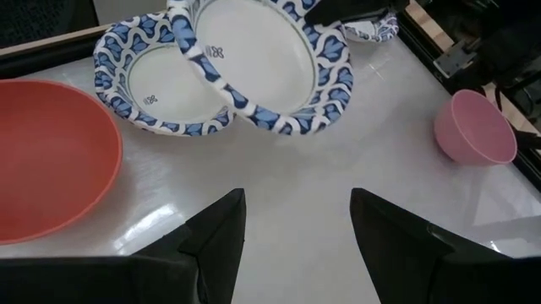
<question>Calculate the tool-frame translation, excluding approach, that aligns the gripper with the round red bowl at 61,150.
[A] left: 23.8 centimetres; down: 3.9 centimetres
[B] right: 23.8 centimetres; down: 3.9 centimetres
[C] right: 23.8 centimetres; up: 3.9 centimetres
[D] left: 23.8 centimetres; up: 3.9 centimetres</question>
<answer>A</answer>
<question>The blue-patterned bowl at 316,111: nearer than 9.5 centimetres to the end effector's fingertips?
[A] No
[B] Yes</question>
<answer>A</answer>
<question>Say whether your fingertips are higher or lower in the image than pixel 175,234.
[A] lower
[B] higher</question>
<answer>B</answer>
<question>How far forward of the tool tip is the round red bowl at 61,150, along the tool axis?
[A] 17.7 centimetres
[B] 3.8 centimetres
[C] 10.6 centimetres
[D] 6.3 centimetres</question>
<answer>A</answer>
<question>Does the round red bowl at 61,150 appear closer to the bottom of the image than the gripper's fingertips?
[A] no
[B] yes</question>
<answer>A</answer>
